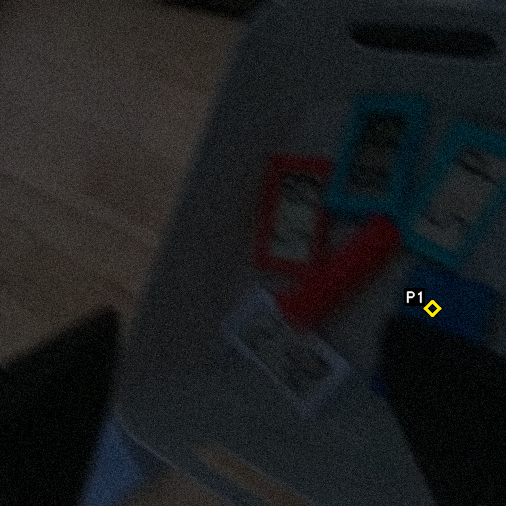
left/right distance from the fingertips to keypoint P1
Right by 8.5 centimetres.
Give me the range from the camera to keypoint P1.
19.6 centimetres.
